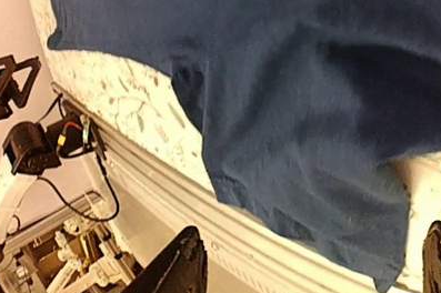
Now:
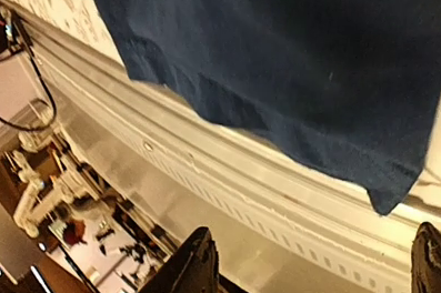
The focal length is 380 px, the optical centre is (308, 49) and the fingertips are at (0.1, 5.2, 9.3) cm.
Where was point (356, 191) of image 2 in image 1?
[366, 280]
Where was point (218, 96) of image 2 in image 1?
[285, 220]
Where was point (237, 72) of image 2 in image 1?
[303, 213]
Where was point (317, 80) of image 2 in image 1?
[343, 221]
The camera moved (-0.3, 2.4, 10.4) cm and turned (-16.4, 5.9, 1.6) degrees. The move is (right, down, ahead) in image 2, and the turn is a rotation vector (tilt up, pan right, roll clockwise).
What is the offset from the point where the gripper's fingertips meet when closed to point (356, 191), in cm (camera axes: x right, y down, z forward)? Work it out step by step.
Same point in image 1: (366, 280)
Lens distortion: too large to triangulate
Depth ≈ 15.3 cm
Right of the camera ≈ 2.0 cm
Down from the camera ≈ 6.0 cm
From the fingertips = (right, down, depth) - fingertips = (2.0, 6.0, 15.3) - (0.1, 5.2, 9.3) = (1.9, 0.8, 6.0) cm
Would closing now pinch that exact spot? no
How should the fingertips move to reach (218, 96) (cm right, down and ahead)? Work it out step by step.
Same point in image 1: (285, 220)
Lens distortion: significant, but it mostly cancels in the depth
Without the rotation = (285, 220) rotated by (16.4, -5.9, -1.6) degrees = (252, 103)
Parallax in x = 252 - 218 = 34 px
Pixels from centre = 252 - 308 = -56 px
Depth = (focal length * move right - pixels from centre * move ahead) / parallax = (380 * (-0.3) - (-56) * 10.4) / 34 = (-114 - (-582.4)) / 34 = 468.4 / 34 = 13.8 cm
Right of the camera = (x - centre x) * depth / focal length = (218 - 308) * 13.8 / 380 = -3.3 cm
Down from the camera = (y - centre y) * depth / focal length = (96 - 49) * 13.8 / 380 = 1.7 cm
From the fingertips = (right, down, depth) - fingertips = (-3.3, 1.7, 13.8) - (0.1, 5.2, 9.3) = (-3.4, -3.5, 4.5) cm
Would closing now pinch that exact spot? no
